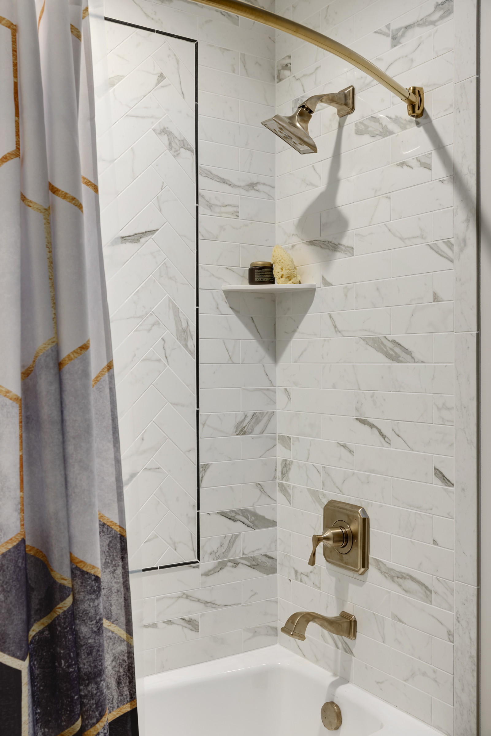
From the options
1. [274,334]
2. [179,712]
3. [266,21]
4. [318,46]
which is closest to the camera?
[266,21]

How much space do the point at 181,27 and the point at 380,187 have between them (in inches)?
34.5

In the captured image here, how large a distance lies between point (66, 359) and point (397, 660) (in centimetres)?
132

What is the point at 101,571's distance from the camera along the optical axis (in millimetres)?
871

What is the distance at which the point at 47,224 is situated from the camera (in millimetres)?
816

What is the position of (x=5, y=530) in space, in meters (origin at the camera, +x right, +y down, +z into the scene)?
(-0.31, 0.21, 0.75)

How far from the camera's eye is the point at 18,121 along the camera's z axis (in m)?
0.80

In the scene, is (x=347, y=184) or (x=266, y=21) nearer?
(x=266, y=21)

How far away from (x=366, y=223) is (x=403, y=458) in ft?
2.32

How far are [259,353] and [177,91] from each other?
92 centimetres

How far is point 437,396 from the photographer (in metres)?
1.50

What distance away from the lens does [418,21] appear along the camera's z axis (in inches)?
60.4

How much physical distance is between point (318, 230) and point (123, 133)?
2.28 ft

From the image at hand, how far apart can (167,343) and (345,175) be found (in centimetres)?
78

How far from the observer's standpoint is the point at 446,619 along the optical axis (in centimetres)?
146

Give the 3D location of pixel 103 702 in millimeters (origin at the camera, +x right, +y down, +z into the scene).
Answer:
(-205, 482, 825)

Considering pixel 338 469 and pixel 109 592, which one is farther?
pixel 338 469

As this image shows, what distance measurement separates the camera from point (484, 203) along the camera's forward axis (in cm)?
141

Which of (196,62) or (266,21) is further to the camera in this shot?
(196,62)

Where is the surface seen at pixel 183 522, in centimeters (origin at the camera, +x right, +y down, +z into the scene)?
(-20, 51, 189)

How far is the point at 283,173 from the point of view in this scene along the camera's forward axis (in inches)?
82.1

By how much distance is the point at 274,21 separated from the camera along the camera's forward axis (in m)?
1.27

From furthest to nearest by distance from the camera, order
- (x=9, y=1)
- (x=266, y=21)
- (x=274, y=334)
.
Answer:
1. (x=274, y=334)
2. (x=266, y=21)
3. (x=9, y=1)
